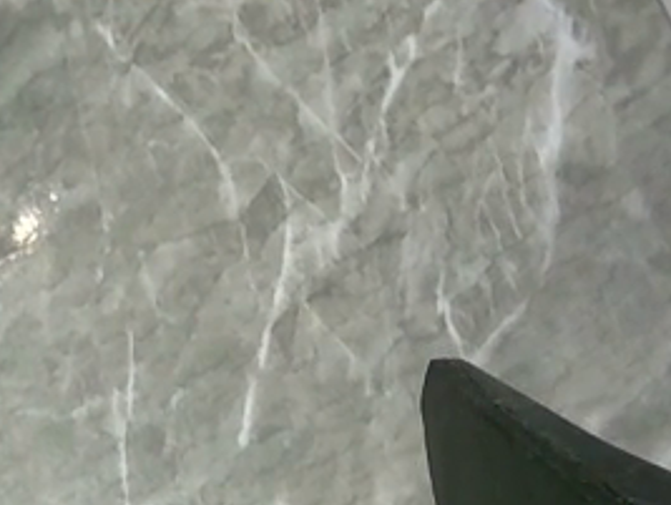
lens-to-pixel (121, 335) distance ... 35 centimetres
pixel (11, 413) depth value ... 35 centimetres
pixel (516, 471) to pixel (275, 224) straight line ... 24 centimetres
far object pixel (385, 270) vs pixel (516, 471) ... Pixel (385, 270)
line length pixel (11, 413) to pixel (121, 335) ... 5 centimetres
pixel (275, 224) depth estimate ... 35 centimetres
